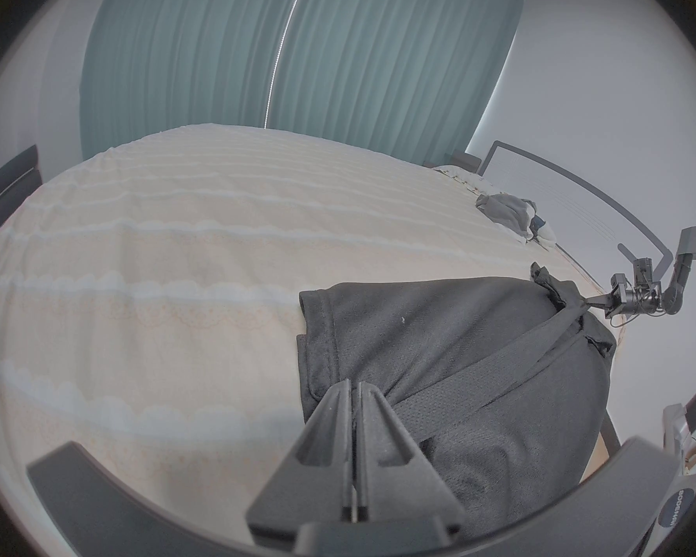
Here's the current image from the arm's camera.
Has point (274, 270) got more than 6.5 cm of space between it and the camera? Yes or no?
Yes
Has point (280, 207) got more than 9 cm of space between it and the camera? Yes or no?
Yes
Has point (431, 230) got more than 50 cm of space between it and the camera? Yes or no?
No
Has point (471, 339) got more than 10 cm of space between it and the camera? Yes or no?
Yes
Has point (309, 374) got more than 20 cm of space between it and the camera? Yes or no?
No
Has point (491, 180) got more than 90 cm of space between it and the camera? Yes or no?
Yes
